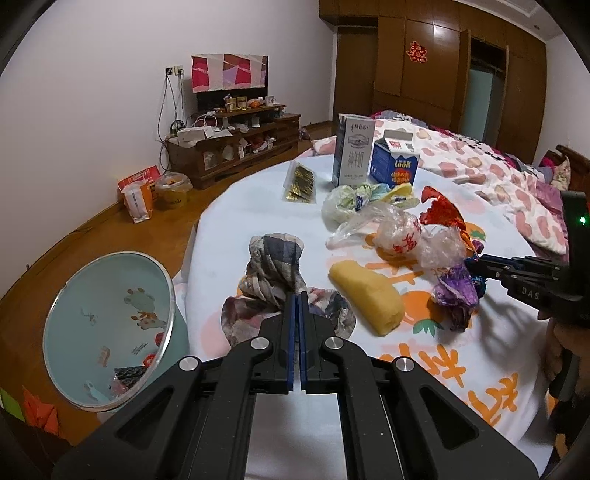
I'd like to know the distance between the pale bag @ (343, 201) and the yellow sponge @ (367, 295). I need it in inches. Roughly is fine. approximately 6 inches
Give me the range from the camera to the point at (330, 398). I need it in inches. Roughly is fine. approximately 5 inches
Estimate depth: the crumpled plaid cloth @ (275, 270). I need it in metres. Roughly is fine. approximately 0.13 metres
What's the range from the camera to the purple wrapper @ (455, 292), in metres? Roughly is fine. approximately 0.17 metres
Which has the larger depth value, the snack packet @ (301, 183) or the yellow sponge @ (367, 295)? the snack packet
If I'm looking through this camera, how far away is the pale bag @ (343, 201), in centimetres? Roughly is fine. approximately 30 centimetres
